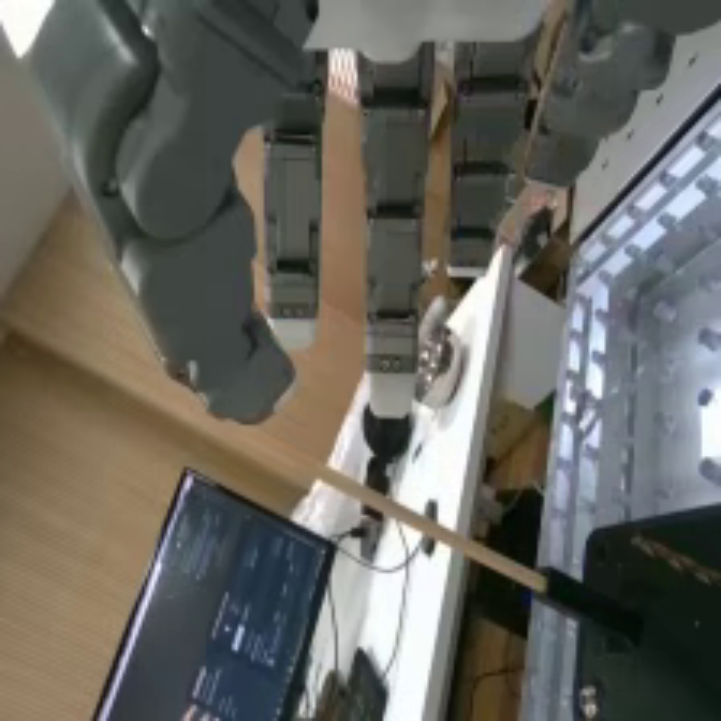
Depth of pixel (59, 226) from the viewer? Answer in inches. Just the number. 98.8
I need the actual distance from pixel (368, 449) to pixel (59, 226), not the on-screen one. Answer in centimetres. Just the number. 241.5
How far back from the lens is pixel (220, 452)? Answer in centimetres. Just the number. 259.0
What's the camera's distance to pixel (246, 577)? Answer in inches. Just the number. 32.7
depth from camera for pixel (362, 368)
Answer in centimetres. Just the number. 266.9
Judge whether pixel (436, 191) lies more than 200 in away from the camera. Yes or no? No.
